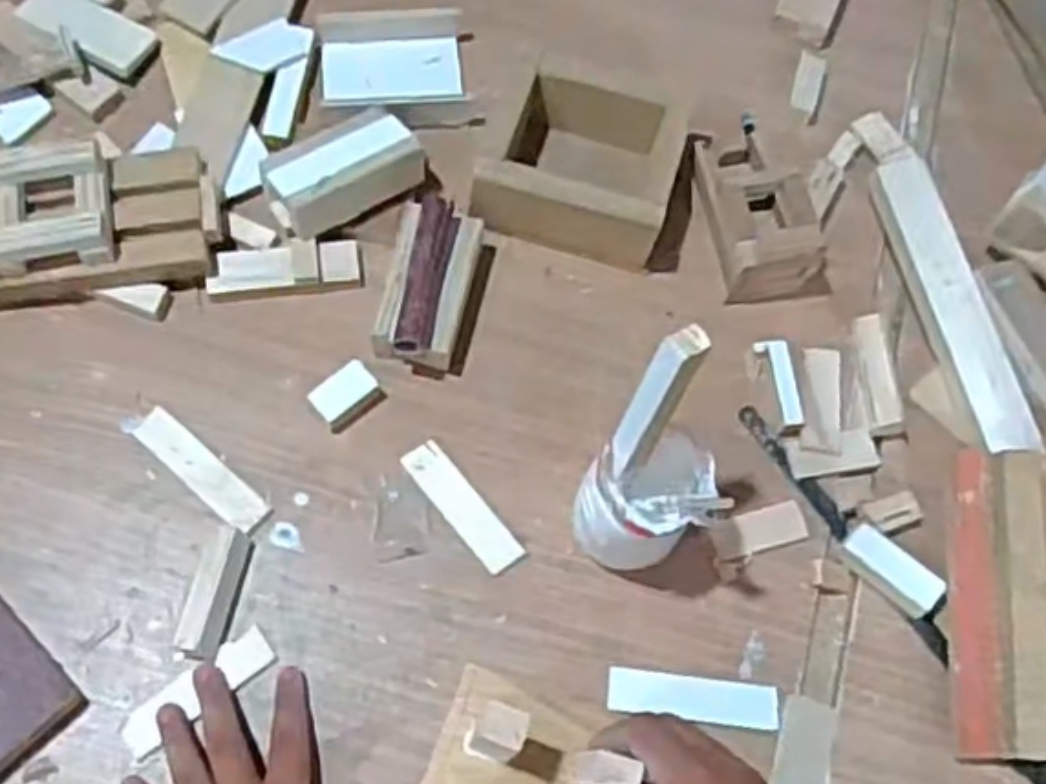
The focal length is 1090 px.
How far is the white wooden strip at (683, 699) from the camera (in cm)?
60.9
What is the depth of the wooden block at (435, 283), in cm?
66.2
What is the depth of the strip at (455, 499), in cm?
63.9
